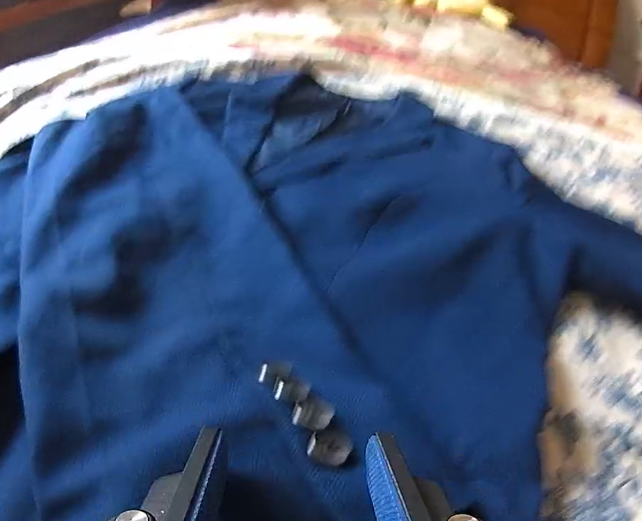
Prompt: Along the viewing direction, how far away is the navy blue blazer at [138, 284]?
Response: 203 millimeters.

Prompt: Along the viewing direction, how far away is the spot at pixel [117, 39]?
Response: 831 millimeters.

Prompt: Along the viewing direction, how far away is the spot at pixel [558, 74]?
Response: 1097 millimeters.

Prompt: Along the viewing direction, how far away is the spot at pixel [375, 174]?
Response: 342 millimeters.

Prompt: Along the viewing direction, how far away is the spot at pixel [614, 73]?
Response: 1416 millimeters.

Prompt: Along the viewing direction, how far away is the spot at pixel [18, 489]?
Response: 100 millimeters.

